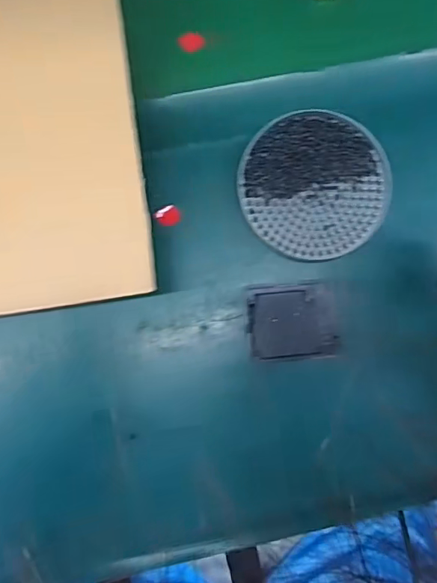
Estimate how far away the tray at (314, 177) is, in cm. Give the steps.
Opposite edges: (236, 186), (392, 186)
Real span ~ 12.1 cm
Span in the image = 392 - 236 = 156 px
Focal length ~ 490 px
Distance = focal length * real span / span in the image = 490 * 12.1 / 156 = 38.0 cm
